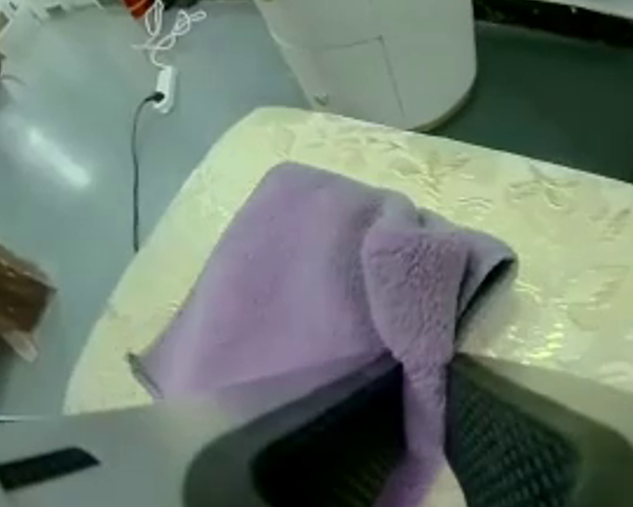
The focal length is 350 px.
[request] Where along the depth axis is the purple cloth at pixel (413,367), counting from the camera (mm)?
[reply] I'd estimate 104 millimetres.
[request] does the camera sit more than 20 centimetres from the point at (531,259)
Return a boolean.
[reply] false
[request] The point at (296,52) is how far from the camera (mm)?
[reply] Somewhere near 535 millimetres.
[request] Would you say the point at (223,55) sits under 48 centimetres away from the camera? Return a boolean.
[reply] false
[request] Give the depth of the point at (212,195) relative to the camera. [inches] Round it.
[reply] 8 inches, roughly.
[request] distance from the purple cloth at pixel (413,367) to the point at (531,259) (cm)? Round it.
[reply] About 6 centimetres.
